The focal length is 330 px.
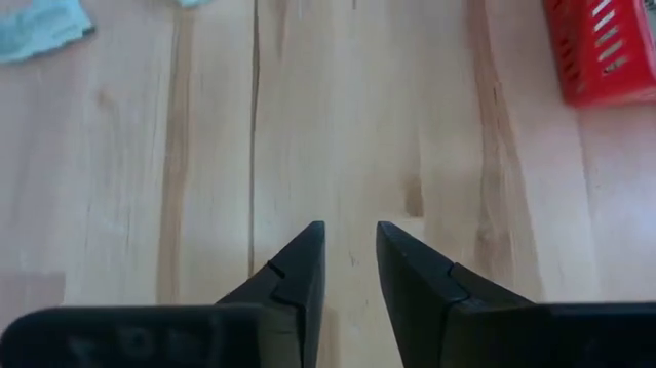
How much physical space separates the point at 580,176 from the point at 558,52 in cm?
6.8

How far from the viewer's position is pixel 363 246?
0.17m

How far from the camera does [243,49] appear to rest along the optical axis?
0.18 metres

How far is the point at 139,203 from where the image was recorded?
16.4cm

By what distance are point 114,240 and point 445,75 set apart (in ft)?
0.62

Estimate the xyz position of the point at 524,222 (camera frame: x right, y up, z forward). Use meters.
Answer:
(0.100, -0.020, 0.169)

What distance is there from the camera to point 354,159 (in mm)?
172

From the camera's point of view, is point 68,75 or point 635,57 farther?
point 68,75

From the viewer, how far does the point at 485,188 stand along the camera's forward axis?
0.563 ft

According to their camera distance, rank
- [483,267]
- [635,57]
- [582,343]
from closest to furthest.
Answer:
1. [582,343]
2. [635,57]
3. [483,267]

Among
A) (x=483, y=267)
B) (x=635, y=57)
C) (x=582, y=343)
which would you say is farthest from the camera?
(x=483, y=267)

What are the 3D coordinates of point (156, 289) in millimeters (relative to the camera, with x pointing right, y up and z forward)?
(-82, -50, 158)

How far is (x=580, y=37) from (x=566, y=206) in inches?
3.29

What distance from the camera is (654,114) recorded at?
18.1 cm

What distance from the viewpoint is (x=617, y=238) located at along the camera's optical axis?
17.0cm

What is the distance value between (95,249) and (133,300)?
31 mm

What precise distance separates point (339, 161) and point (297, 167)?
2.2 cm

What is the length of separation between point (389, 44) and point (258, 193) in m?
0.11

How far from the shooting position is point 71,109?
170 millimetres

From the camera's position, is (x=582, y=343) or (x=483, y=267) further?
(x=483, y=267)

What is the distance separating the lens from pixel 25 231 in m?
0.16

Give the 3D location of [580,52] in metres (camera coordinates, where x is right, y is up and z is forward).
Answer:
(0.124, 0.064, 0.162)
